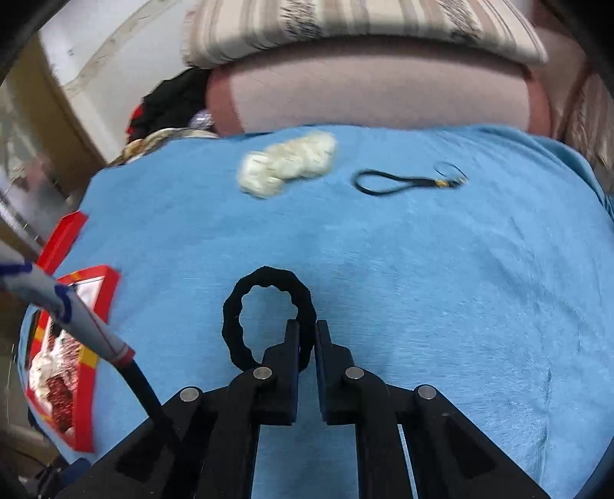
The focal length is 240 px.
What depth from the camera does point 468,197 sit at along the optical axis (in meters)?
0.212

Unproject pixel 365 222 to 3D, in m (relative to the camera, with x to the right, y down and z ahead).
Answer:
(0.059, -0.040, 0.219)

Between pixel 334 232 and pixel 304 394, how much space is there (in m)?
0.143

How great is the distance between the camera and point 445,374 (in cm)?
13.5

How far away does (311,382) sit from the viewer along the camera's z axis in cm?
15.5

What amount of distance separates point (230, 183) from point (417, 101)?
0.358 meters

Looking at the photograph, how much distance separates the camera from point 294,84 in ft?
1.130

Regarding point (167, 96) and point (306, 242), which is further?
point (167, 96)

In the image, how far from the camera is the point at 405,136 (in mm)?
315

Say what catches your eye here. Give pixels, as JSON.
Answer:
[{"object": "black ruffled hair tie", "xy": [264, 307]}, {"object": "black looped cord", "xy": [403, 182]}]

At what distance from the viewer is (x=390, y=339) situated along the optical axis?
16.1 centimetres

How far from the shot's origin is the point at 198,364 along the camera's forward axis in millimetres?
178

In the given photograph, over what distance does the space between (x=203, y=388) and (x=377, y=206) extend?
0.237 metres

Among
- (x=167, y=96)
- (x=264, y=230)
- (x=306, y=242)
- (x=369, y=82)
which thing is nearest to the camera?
(x=306, y=242)

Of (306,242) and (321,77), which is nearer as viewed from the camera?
(306,242)

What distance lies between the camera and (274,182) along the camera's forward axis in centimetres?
26.1

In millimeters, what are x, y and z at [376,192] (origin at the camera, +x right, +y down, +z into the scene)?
(78, -78, 237)

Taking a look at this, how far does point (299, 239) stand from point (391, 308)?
4.17 inches
